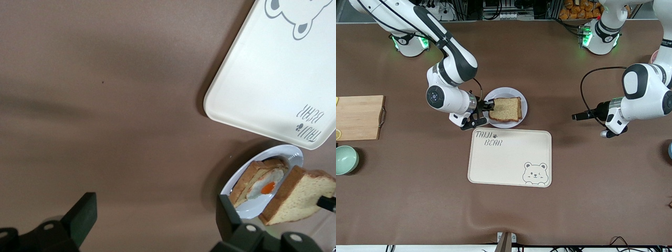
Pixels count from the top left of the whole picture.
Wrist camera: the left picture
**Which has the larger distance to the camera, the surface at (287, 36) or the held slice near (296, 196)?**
The held slice near (296, 196)

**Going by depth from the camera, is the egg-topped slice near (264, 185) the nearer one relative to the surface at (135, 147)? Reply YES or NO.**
NO

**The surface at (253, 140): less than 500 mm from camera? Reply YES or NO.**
YES

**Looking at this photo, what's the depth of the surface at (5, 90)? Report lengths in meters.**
0.199 m

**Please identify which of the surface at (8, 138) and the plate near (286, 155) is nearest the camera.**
The surface at (8, 138)

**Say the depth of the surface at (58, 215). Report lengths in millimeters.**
303 mm

